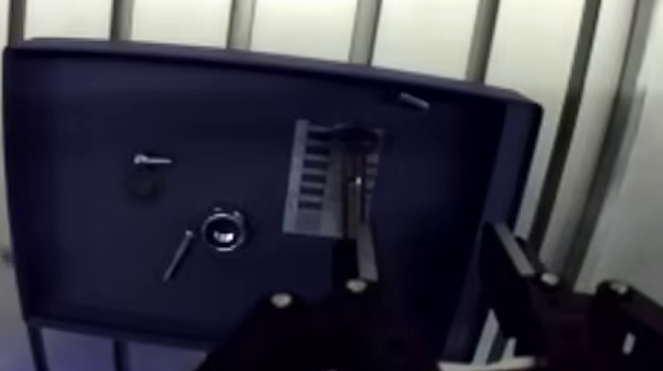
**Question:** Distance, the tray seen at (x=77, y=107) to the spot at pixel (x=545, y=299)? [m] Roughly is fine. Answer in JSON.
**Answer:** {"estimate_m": 0.19}

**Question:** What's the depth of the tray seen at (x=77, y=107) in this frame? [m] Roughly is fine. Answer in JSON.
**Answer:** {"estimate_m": 0.21}

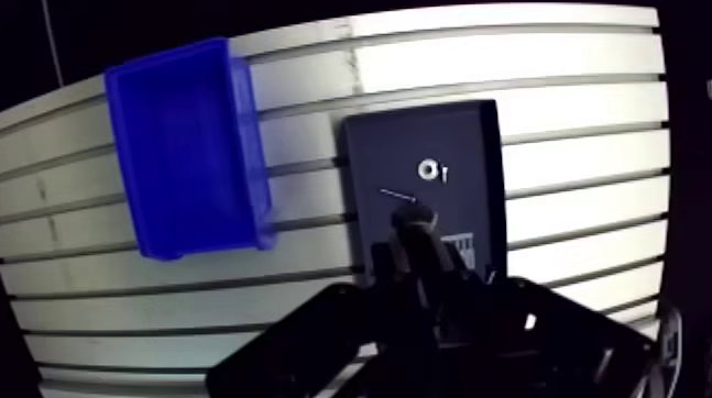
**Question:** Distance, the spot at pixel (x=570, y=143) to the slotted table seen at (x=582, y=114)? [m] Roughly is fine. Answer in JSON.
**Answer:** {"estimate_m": 0.03}

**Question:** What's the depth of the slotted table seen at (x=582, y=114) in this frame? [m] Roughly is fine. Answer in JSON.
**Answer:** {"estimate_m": 0.36}

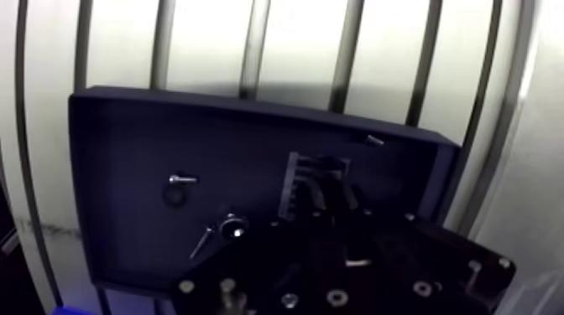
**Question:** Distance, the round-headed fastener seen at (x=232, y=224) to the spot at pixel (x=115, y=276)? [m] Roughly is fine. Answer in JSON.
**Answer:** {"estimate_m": 0.09}

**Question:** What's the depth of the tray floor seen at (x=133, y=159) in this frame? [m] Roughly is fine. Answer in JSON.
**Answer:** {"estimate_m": 0.17}

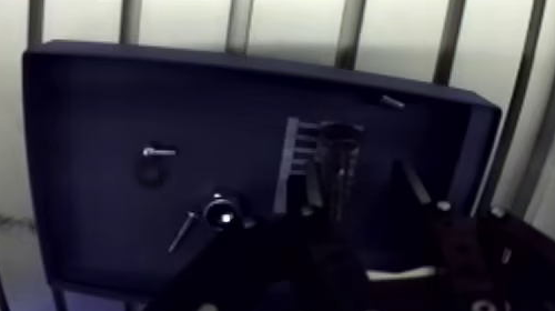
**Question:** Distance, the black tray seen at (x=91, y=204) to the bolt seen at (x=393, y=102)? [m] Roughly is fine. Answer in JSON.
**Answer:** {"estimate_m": 0.16}

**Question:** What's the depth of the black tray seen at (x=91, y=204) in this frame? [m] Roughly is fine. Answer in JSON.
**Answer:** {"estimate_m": 0.21}

